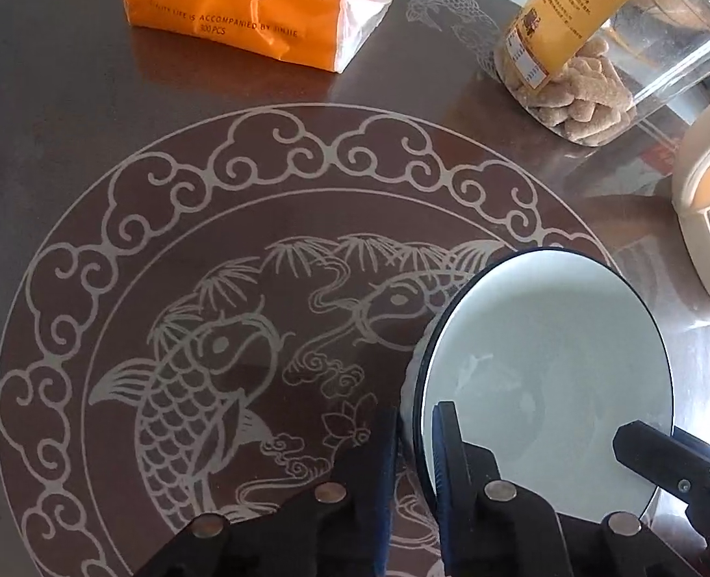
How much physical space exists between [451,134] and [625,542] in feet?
0.647

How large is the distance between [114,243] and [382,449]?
0.138 meters

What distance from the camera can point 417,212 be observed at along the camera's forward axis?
0.594ft

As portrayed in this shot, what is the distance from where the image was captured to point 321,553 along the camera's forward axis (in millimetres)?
65

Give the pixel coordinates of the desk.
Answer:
[19, 178]

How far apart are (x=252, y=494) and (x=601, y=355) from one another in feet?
0.491

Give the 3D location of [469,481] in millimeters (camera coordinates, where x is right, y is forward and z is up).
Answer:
(24, 78, -43)

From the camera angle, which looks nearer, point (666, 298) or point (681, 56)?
point (681, 56)

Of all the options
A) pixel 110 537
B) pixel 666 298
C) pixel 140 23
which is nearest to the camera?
pixel 110 537

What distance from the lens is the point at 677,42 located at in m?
0.132

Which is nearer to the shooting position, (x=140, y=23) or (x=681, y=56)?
(x=681, y=56)

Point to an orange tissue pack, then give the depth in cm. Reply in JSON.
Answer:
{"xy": [259, 6], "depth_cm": 15.9}

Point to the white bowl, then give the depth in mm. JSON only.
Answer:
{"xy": [545, 379], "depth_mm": 145}

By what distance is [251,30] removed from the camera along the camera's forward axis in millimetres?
169

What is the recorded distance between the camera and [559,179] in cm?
20.8

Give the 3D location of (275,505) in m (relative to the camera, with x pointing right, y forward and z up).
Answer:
(-0.033, 0.136, -0.083)

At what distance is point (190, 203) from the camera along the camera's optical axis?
16.1 centimetres

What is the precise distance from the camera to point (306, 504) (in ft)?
0.247

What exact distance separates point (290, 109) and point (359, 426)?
0.150 m

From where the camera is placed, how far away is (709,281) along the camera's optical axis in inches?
8.44
